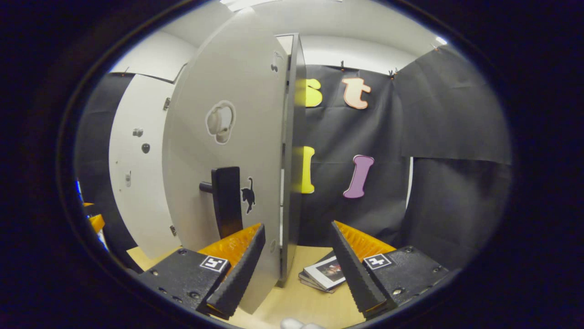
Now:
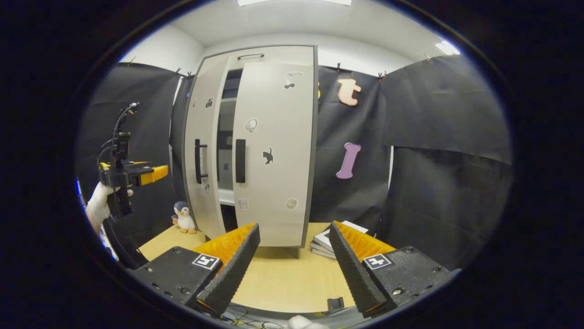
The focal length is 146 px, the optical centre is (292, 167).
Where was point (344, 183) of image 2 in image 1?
[353, 203]
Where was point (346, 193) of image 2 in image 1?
[356, 214]
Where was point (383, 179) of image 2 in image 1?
[401, 197]
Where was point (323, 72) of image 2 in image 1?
[325, 73]
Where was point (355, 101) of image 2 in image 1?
[364, 104]
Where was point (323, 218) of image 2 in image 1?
[327, 242]
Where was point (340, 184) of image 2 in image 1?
[348, 205]
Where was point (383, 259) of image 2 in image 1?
on the gripper
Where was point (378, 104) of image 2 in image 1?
[393, 107]
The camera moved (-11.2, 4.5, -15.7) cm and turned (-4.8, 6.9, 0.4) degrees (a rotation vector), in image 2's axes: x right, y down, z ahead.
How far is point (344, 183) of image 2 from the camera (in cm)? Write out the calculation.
In image 1: (353, 203)
Lens distortion: too large to triangulate
Estimated depth ≈ 103.2 cm
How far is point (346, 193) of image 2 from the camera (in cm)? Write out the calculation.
In image 1: (356, 214)
Lens distortion: too large to triangulate
Estimated depth ≈ 104.5 cm
